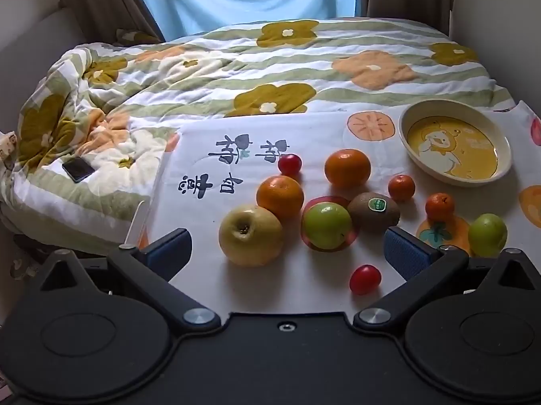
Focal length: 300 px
[request] To widen the gap between the phone and the green apple located at 327,226 by nudging only the green apple located at 327,226, which side of the green apple located at 327,226 do you touch, right or left, in the camera's view?
[reply] left
[request] Would the kiwi lead if the kiwi and the phone got reeled in toward the camera together?
[reply] yes
[request] If a vertical line is drawn on the image halfway between the phone and the yellow apple located at 250,235, is the yellow apple located at 250,235 to its right or left?
[reply] right
[request] If the photo were a map with north at the top, would the yellow apple located at 250,235 be south of the phone?
[reply] yes
